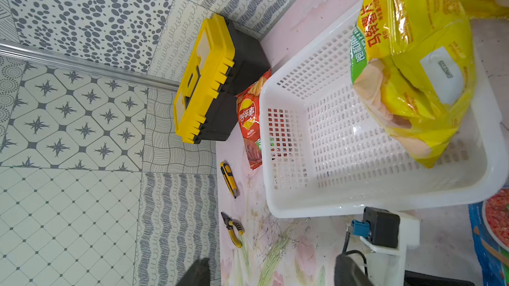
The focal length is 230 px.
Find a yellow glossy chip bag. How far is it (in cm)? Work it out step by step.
Position in the image: (412, 56)
Edges: (355, 27), (470, 102)
Size in pixels = sqrt((470 - 355)^2 + (102 - 27)^2) = 137 px
Physical size: about 12.1 cm
Depth = focal length * physical size / size in pixels = 230 * 12.1 / 137 = 20.3 cm
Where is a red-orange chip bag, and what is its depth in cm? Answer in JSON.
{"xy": [248, 97], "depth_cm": 60.1}
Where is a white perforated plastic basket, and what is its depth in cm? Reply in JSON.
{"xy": [336, 167], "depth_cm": 45.2}
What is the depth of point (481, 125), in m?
0.210
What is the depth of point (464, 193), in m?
0.214
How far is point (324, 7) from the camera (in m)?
0.532
